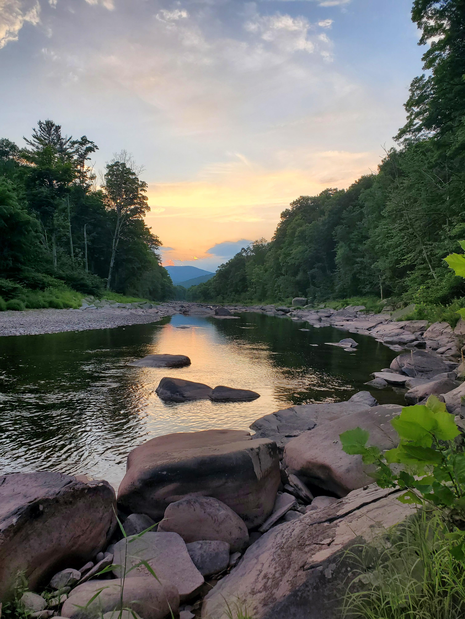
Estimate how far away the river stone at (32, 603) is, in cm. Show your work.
Edge pixels: (20, 602), (46, 602)
Physical span ≈ 15.4 cm
Apparent span = 46 - 20 = 26 px
Focal length ≈ 360 px
Depth = focal length · physical span / apparent span = 360 · 15.4 / 26 = 213.2 cm
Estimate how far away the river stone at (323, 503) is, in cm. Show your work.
Edge pixels: (305, 509), (338, 498)
Physical span ≈ 33.3 cm
Apparent span = √((338 - 305)² + (509 - 498)²) = 35 px
Depth = focal length · physical span / apparent span = 360 · 33.3 / 35 = 342.5 cm
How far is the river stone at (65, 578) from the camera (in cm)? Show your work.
Edge pixels: (49, 586), (79, 571)
Physical span ≈ 22.0 cm
Apparent span = √((79 - 49)² + (586 - 571)²) = 34 px
Depth = focal length · physical span / apparent span = 360 · 22.0 / 34 = 232.9 cm
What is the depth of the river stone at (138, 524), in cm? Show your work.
Edge pixels: (126, 534), (154, 521)
Physical span ≈ 26.4 cm
Apparent span = √((154 - 126)² + (534 - 521)²) = 31 px
Depth = focal length · physical span / apparent span = 360 · 26.4 / 31 = 306.6 cm
